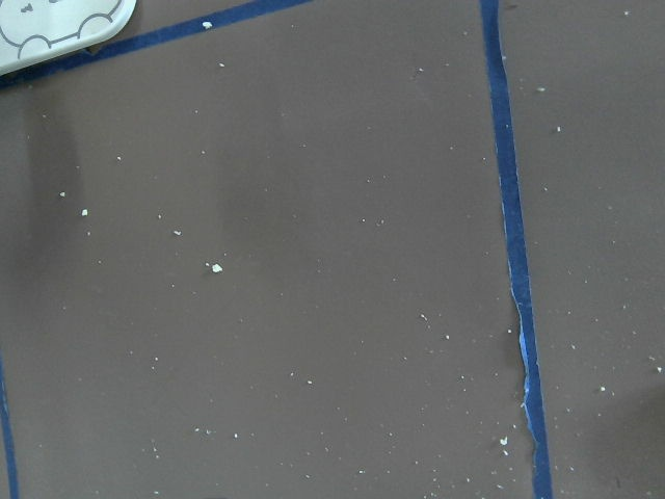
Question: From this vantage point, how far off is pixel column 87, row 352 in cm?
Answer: 35.5 cm

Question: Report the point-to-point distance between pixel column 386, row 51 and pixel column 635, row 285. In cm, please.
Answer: 18.8 cm

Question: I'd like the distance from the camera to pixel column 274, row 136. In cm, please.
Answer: 30.4 cm

